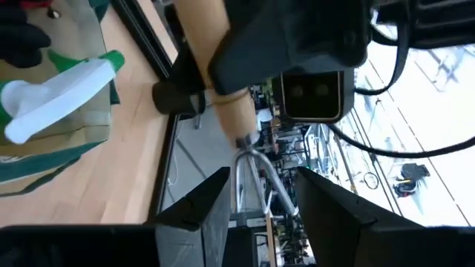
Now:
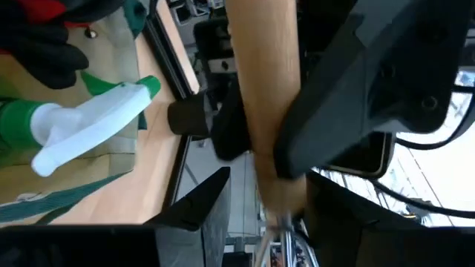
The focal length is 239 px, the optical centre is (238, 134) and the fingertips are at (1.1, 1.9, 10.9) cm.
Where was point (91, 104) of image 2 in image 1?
[57, 79]
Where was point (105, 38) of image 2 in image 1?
[69, 17]
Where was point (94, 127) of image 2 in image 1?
[60, 99]
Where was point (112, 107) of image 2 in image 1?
[76, 81]
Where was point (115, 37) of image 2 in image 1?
[79, 16]
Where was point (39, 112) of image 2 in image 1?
[7, 89]
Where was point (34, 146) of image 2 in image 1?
[7, 119]
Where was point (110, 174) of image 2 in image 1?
[86, 143]
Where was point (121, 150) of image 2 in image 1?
[96, 123]
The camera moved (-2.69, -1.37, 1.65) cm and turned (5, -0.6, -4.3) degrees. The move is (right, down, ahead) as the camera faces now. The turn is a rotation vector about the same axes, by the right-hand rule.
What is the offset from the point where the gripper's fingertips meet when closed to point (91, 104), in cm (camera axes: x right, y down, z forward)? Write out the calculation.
Match in image 1: (57, 79)
Lens distortion: small
Corrected for the turn = (57, 79) rotated by (-5, 0.6, 4.3) degrees = (68, 88)
Parallax in x = 68 − 91 = -23 px
Pixels from centre = 68 − 238 = -170 px
Depth = (focal length × move right − pixels from centre × move ahead) ÷ parallax = (239 × (-2.69) − (-170) × 1.65) ÷ (-23) = (-642.91 − (-280.5)) ÷ (-23) = -362.41 ÷ (-23) = 15.8 cm
Right of the camera = (x − centre x) × depth ÷ focal length = (91 − 238) × 15.8 ÷ 239 = -9.7 cm
Down from the camera = (y − centre y) × depth ÷ focal length = (104 − 134) × 15.8 ÷ 239 = -2.0 cm
Offset = (right, down, depth) − fingertips = (-9.7, -2.0, 15.8) − (1.1, 1.9, 10.9) = (-10.8, -3.9, 4.9) cm
Would the fingertips close on that exact spot? no
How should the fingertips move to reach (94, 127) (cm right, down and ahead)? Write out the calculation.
Match in image 1: (60, 99)
Lens distortion: small
Corrected for the turn = (60, 99) rotated by (-5, 0.6, 4.3) degrees = (68, 107)
Parallax in x = 68 − 94 = -26 px
Pixels from centre = 68 − 238 = -170 px
Depth = (focal length × move right − pixels from centre × move ahead) ÷ parallax = (239 × (-2.69) − (-170) × 1.65) ÷ (-26) = (-642.91 − (-280.5)) ÷ (-26) = -362.41 ÷ (-26) = 13.9 cm
Right of the camera = (x − centre x) × depth ÷ focal length = (94 − 238) × 13.9 ÷ 239 = -8.4 cm
Down from the camera = (y − centre y) × depth ÷ focal length = (127 − 134) × 13.9 ÷ 239 = -0.4 cm
Offset = (right, down, depth) − fingertips = (-8.4, -0.4, 13.9) − (1.1, 1.9, 10.9) = (-9.5, -2.3, 3.0) cm
Would the fingertips close on that exact spot? no
